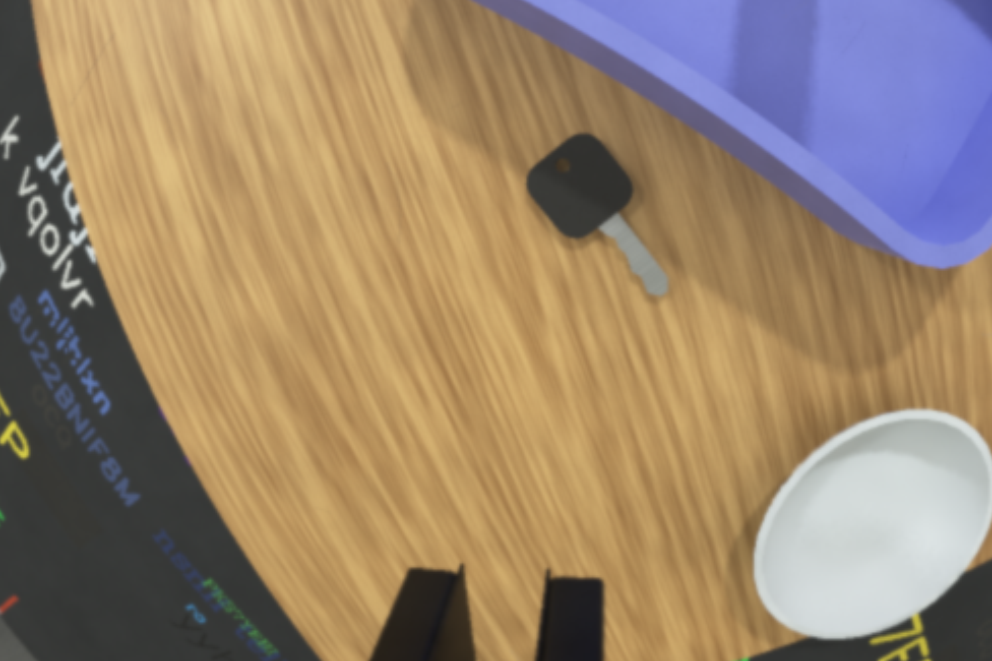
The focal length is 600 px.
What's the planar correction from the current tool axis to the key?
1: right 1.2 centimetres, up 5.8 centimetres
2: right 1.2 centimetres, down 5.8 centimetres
1
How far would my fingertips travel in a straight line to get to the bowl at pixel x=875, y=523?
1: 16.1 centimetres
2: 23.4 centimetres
1
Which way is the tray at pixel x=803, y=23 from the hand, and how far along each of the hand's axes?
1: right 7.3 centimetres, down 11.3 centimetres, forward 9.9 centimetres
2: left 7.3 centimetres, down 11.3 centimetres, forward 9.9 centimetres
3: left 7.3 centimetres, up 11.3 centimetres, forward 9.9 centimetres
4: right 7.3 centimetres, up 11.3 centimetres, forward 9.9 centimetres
4
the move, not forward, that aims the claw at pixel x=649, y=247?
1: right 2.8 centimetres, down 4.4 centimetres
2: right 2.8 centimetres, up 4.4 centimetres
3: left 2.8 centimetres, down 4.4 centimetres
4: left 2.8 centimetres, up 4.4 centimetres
2
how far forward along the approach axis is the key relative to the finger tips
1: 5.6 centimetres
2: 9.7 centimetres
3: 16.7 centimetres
2
